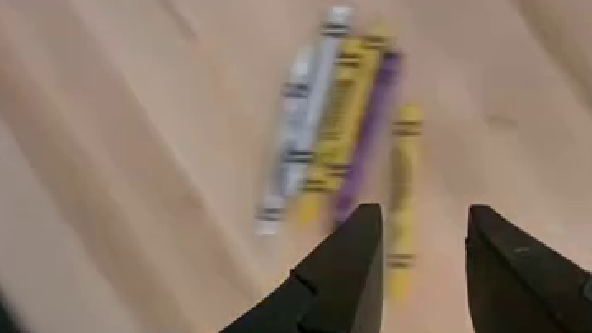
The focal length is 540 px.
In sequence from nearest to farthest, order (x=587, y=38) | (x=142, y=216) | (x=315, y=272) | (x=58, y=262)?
1. (x=315, y=272)
2. (x=587, y=38)
3. (x=142, y=216)
4. (x=58, y=262)

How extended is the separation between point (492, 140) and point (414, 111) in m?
0.037

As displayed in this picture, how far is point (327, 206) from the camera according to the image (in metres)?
0.257

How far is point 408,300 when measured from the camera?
9.76 inches

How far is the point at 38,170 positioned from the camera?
31.7 cm

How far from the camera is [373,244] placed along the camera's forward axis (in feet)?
0.281

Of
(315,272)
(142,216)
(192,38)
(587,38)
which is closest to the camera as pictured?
(315,272)

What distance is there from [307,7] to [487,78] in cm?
9.0

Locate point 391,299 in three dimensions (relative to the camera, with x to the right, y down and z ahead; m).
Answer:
(0.046, 0.062, 0.251)

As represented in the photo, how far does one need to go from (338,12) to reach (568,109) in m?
0.112

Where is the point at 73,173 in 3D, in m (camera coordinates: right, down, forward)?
(-0.117, 0.004, 0.309)

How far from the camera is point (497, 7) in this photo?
21.9cm

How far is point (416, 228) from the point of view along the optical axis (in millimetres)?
243

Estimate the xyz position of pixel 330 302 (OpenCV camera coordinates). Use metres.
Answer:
(0.005, 0.017, 0.067)

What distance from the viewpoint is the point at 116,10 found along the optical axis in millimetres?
289

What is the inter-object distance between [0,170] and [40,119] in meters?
0.040

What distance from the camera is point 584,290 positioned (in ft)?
0.216

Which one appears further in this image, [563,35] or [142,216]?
[142,216]

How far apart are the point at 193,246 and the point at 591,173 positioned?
195mm

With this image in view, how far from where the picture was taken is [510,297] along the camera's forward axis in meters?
0.076

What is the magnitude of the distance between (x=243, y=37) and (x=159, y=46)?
4.6cm

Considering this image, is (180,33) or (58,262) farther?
(58,262)

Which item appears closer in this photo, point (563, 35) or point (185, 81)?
point (563, 35)
